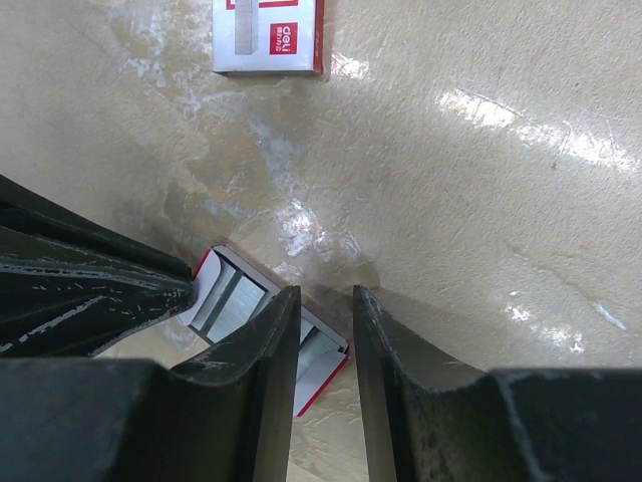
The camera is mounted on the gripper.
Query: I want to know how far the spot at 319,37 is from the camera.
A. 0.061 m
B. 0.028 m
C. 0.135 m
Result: C. 0.135 m
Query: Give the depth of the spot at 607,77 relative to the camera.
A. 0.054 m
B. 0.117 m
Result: B. 0.117 m
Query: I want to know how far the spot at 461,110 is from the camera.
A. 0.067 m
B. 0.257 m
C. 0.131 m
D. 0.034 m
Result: C. 0.131 m
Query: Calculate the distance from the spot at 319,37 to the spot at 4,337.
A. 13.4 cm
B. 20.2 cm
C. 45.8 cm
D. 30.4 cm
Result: A. 13.4 cm
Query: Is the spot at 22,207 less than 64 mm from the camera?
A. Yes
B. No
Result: B. No
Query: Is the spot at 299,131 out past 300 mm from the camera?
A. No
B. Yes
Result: A. No
